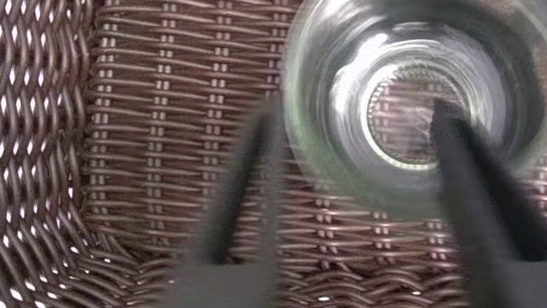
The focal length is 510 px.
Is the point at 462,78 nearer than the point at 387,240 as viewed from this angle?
Yes

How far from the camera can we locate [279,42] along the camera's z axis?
19.1 cm

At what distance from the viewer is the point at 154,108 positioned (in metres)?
0.192

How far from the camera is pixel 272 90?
192 mm

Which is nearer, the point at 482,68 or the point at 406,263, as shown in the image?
the point at 482,68

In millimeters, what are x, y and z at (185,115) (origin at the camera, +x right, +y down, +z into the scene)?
(-33, -15, 192)

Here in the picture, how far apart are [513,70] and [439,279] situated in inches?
3.22

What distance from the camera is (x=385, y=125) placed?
173mm

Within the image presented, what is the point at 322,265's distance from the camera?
0.192 metres

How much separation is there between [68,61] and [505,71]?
153 millimetres

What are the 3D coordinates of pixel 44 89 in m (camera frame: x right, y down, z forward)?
(-0.077, -0.022, 0.175)

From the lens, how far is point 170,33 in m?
0.192

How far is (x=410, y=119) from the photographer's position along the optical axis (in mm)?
173

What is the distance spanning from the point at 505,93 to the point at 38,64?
15.6cm

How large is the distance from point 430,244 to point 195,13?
4.95 inches

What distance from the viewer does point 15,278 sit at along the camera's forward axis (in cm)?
15.9

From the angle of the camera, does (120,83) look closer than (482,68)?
No

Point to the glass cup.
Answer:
(425, 76)
